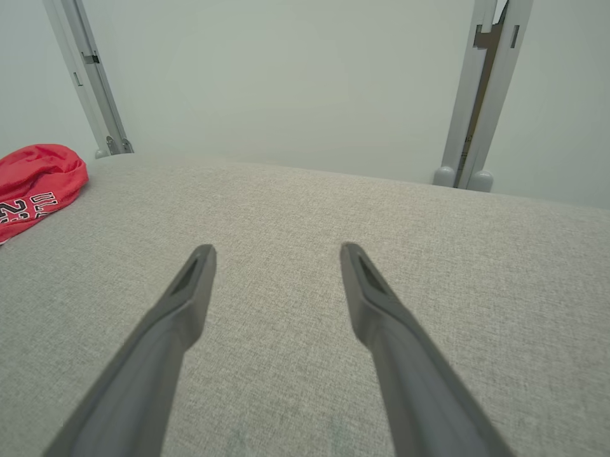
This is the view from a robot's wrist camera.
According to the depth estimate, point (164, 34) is 0.762 m from the camera.
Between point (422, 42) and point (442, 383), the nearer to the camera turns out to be point (442, 383).
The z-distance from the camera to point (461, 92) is 0.628 m.
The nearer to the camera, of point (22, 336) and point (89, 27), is point (22, 336).
